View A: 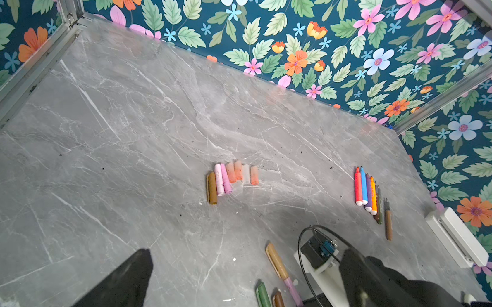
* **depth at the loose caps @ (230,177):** 15.5 inches.
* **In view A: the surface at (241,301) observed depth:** 12.1 inches.
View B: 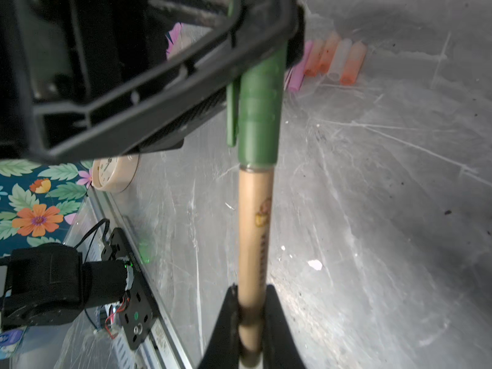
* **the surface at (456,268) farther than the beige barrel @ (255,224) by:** 3.1 inches.
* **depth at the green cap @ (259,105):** 2.3 inches.
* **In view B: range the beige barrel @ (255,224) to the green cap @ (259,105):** 1.4 inches.
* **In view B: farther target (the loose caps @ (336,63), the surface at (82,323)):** The surface at (82,323).
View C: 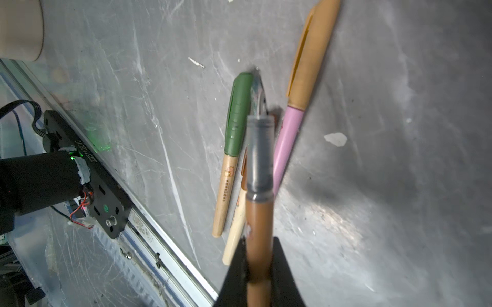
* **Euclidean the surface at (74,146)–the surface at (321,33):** 12.7 inches.
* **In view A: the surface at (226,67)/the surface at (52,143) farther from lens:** The surface at (226,67).
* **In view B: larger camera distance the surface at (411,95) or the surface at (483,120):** The surface at (411,95).
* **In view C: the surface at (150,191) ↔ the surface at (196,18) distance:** 6.9 inches.
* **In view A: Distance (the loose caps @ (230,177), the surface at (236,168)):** 1.0 inches.
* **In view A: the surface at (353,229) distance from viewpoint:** 18.4 inches.
